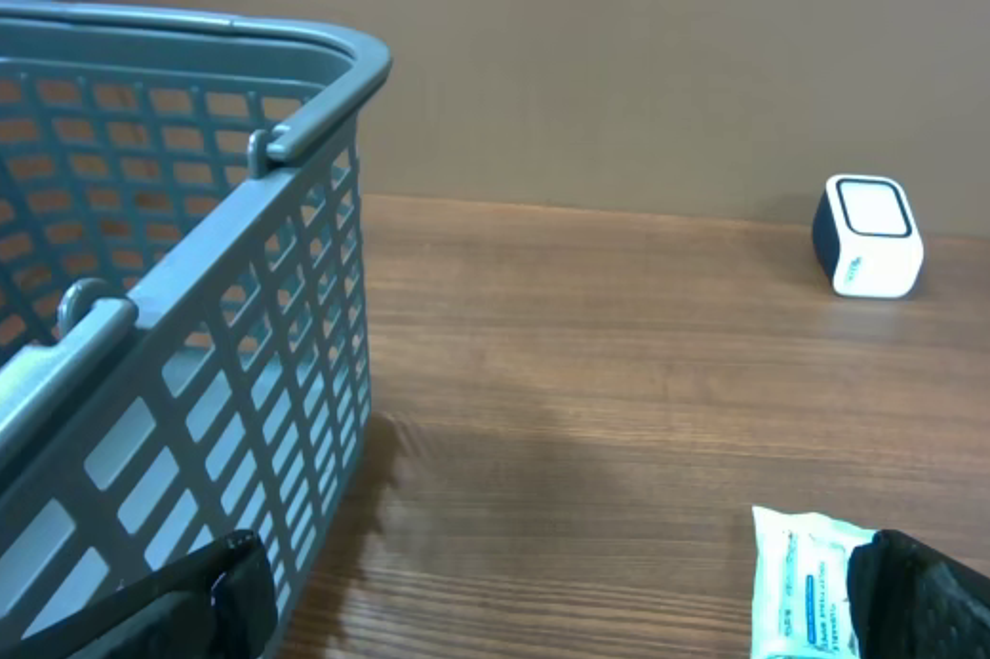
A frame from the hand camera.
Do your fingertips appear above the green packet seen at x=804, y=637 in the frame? Yes.
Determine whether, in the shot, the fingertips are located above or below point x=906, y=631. Above.
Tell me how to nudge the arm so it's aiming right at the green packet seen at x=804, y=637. Right: 5.2 in, then down: 9.1 in.
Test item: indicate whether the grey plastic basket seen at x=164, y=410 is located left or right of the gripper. Left.
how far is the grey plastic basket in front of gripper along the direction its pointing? About 3.8 in.
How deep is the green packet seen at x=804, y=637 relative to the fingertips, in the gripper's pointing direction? About 6.7 in.
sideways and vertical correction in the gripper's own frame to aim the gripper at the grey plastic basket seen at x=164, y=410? Left: 5.1 in, then down: 1.3 in.
